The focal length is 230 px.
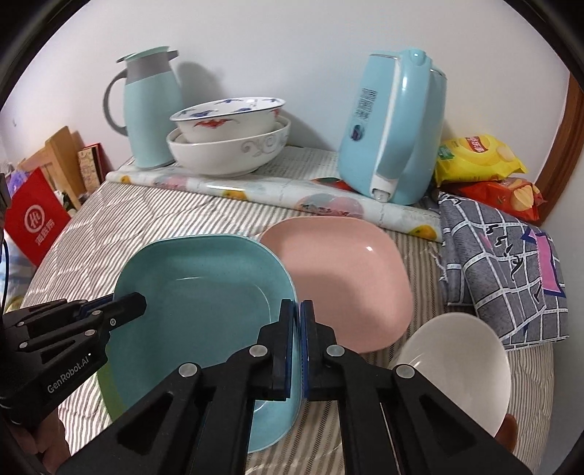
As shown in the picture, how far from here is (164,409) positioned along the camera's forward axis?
0.161ft

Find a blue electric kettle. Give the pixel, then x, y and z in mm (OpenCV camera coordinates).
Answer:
[394, 132], at (89, -106, 170)

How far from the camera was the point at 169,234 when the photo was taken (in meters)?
0.254

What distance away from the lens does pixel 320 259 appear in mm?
237

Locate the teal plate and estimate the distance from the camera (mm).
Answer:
(204,303), 156 mm

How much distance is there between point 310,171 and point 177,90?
298mm

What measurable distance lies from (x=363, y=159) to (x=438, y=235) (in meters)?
0.133

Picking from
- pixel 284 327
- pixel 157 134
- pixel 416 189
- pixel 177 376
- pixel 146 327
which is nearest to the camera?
pixel 177 376

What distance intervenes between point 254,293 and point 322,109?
1.149 feet

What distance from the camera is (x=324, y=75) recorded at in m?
0.297

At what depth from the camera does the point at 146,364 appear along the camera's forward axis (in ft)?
0.410

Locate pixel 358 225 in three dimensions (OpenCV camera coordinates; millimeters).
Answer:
(67, -25, 236)

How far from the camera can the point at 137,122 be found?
0.911 feet

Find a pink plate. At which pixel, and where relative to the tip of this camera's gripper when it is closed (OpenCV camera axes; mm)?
(347, 270), offset (51, -14, 100)

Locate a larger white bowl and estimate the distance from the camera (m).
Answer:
(229,154), 0.250 m

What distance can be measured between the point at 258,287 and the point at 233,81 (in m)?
0.396

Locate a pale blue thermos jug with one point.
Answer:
(149, 117)

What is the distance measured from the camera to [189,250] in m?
0.157

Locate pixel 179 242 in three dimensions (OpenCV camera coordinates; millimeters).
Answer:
(-87, -5, 152)

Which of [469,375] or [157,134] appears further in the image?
[157,134]

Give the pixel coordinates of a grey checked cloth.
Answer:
(503, 270)

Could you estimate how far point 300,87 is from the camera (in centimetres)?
32.3
